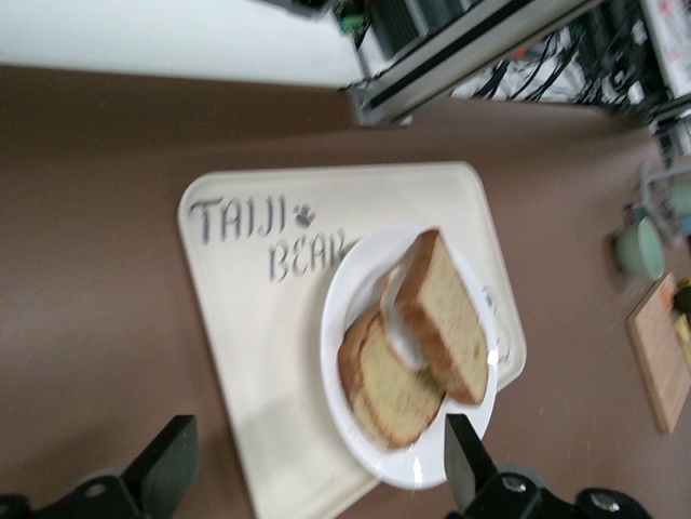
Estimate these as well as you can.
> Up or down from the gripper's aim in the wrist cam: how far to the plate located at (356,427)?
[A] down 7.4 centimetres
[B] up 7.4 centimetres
[A]
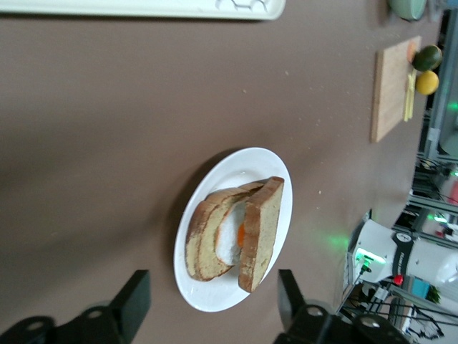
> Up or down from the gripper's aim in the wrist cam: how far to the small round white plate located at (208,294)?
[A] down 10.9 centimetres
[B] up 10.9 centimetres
[A]
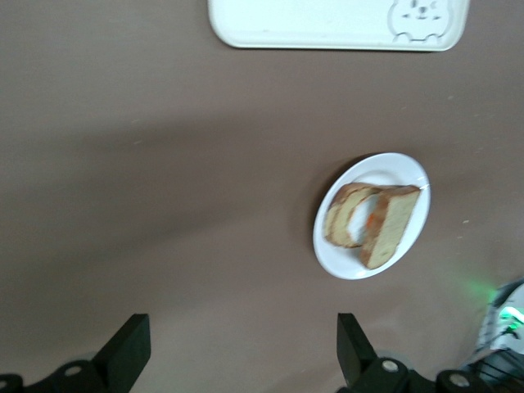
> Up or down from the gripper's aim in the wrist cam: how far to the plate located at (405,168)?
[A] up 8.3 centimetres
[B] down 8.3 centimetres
[A]
